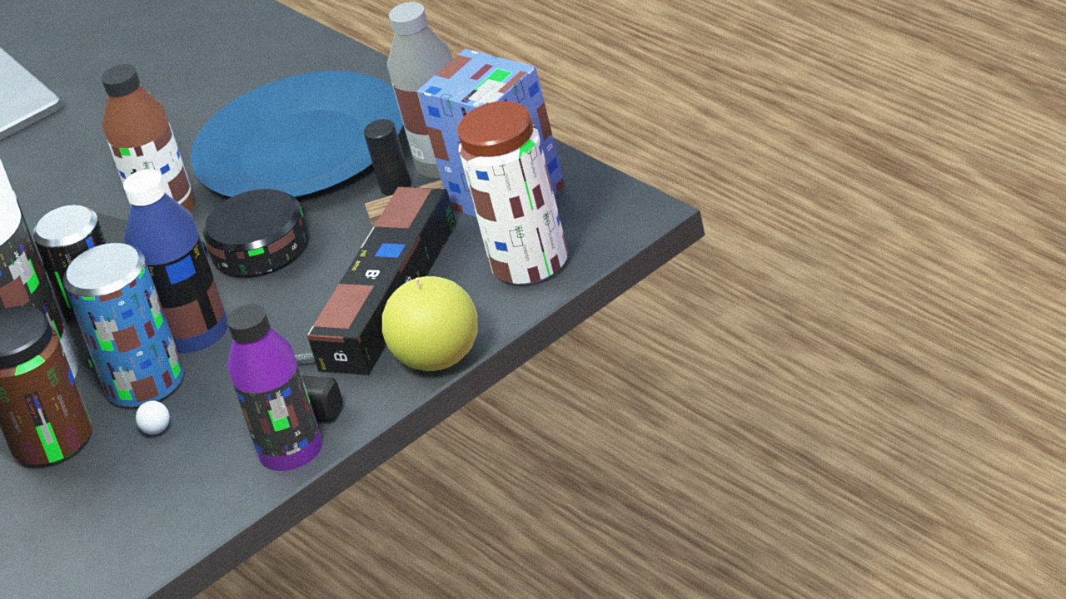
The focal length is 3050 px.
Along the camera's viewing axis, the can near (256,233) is 2.54 metres out.
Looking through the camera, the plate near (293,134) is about 2.71 metres away.
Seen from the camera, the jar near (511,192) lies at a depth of 2.40 metres.
